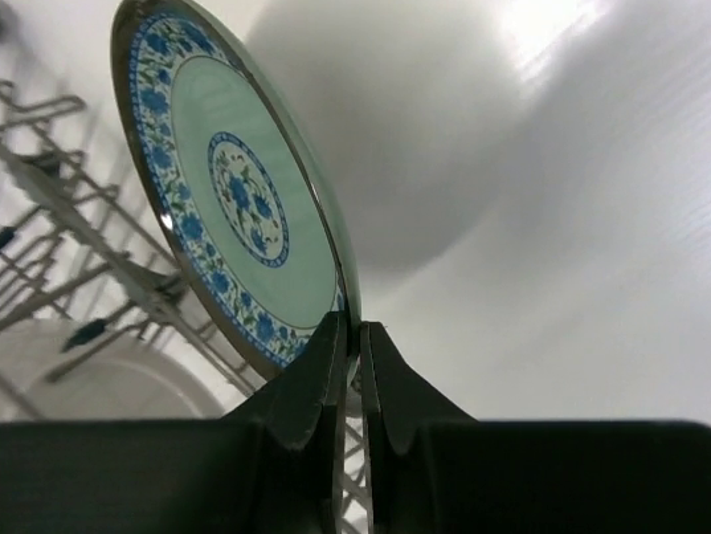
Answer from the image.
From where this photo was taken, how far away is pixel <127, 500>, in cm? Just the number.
3
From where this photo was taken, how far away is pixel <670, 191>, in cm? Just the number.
22
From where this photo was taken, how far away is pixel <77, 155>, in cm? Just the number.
36
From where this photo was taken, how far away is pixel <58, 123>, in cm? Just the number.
35
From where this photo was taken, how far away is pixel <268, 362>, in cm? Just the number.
22
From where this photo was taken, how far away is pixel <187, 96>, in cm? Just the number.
19
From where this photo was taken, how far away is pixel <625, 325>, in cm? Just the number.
25
